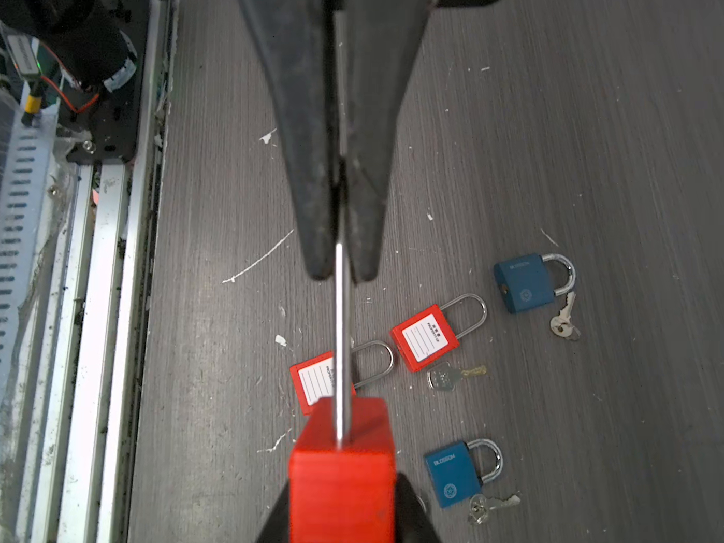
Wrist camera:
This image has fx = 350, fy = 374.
Which of the red padlock at 425,337 or the key at 483,505 leaves more empty space between itself and the bottom of the image?
Answer: the red padlock
Dragging the key at 483,505 to the right in the image: toward the centre or away from the centre?
Answer: away from the centre
If this photo were flipped left to right, which half would the blue padlock at 522,275 appear in, left or right?
Answer: left
Seen from the wrist camera, if a straight sideways move brings the gripper against the blue padlock at 522,275, which side of the blue padlock at 522,275, right or left, stays untouched?
Answer: right
